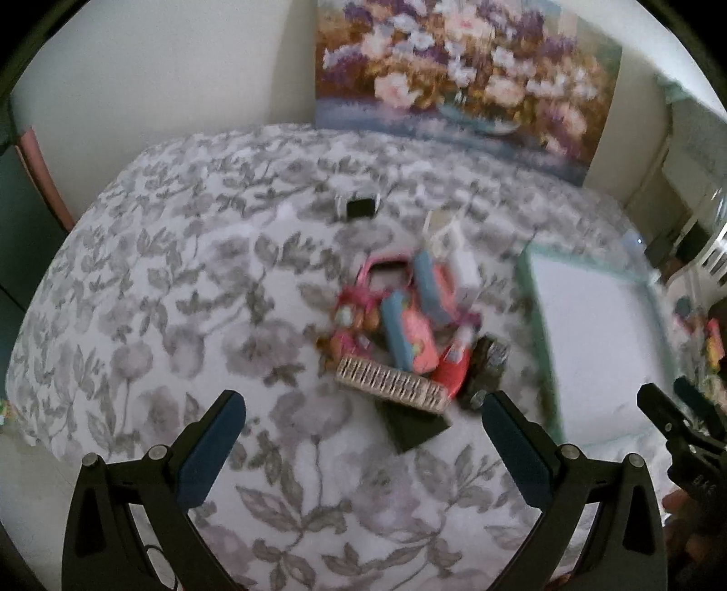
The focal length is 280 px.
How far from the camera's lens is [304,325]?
25.2cm

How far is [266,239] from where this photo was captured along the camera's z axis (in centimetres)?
30.3

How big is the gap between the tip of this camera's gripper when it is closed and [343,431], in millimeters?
98

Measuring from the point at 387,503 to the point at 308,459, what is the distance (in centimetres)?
7.1

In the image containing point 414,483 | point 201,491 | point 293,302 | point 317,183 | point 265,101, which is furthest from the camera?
point 265,101

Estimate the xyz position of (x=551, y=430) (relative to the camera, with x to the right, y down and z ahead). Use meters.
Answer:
(0.170, 0.106, 0.192)

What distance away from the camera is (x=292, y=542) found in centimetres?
15.6

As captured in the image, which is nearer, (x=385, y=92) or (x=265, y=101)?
(x=385, y=92)

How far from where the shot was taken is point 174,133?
0.489 meters

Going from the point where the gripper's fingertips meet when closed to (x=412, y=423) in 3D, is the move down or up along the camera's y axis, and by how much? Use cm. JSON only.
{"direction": "down", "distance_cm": 4.5}

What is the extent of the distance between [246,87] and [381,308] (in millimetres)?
594

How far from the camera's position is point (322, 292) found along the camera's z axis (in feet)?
0.889

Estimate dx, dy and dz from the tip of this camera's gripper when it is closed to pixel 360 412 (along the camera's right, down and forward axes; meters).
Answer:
(-0.001, 0.046, 0.084)

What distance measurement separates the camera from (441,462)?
0.641 feet

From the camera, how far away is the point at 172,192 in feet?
1.180

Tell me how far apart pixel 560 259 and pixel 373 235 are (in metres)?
0.243

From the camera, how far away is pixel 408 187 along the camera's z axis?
0.362 meters

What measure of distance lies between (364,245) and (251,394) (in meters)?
0.194

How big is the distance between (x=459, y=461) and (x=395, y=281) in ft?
0.593

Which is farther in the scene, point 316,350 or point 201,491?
point 316,350

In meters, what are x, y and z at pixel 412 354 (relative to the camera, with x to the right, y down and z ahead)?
(0.039, 0.033, 0.214)

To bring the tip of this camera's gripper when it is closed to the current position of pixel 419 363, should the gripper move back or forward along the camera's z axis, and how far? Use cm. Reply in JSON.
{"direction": "forward", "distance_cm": 8.3}

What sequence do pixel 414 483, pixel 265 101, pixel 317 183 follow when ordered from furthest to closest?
pixel 265 101 > pixel 317 183 > pixel 414 483

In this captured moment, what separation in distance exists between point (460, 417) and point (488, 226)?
24.9 cm

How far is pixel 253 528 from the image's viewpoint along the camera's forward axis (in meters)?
0.159

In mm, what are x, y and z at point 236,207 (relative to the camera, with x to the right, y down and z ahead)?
(-170, -142, 333)
